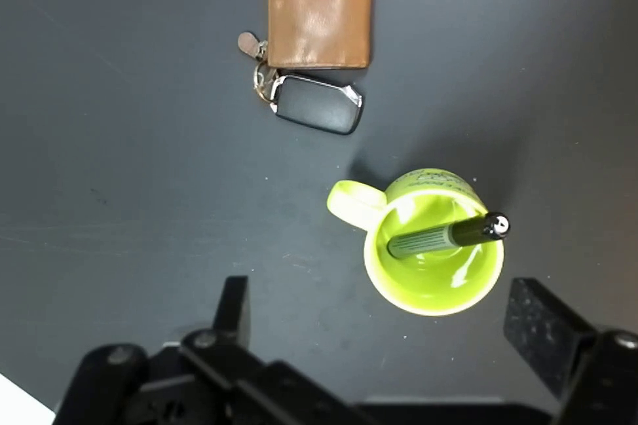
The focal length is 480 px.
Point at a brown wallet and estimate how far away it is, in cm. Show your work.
Location: (319, 28)
Endpoints: (268, 34), (369, 34)
Size in the image = 369 − 268 = 101 px
Real size ≈ 7.5 cm
Depth = focal length × real size / size in the image = 480 × 7.5 / 101 = 35.6 cm
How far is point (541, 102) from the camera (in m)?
0.357
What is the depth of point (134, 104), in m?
0.433
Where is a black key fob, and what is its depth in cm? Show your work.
Location: (316, 103)
Endpoints: (270, 95), (360, 113)
Size in the image = √((360 − 270)² + (113 − 95)²) = 92 px
Real size ≈ 7.4 cm
Depth = focal length × real size / size in the image = 480 × 7.4 / 92 = 38.6 cm
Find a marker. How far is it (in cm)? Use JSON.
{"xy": [473, 231], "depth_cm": 28.7}
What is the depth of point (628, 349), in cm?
11.1
